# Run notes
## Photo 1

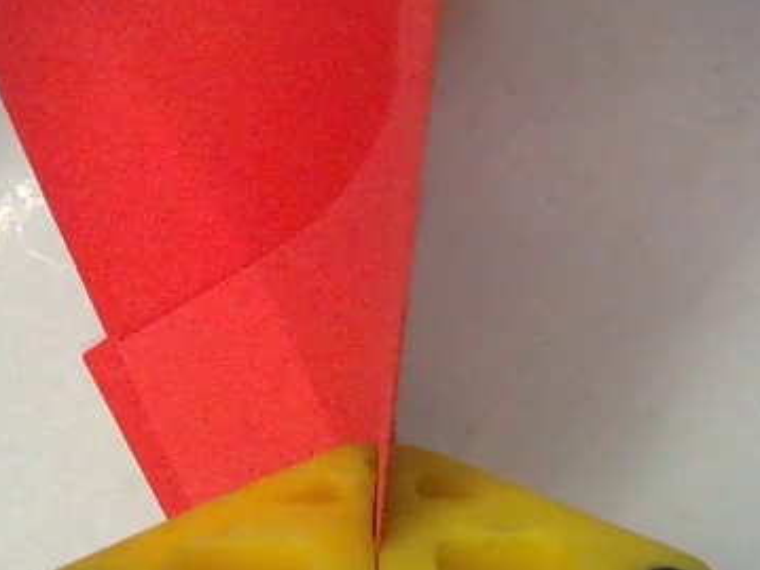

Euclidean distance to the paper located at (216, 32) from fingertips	6.6 centimeters
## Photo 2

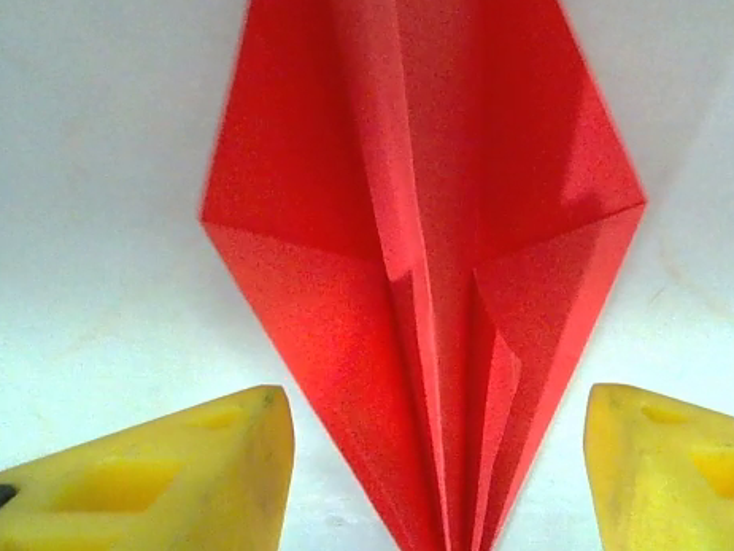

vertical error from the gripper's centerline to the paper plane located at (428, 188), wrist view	0.9 centimeters up
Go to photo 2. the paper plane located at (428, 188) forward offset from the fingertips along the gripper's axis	6.0 centimeters
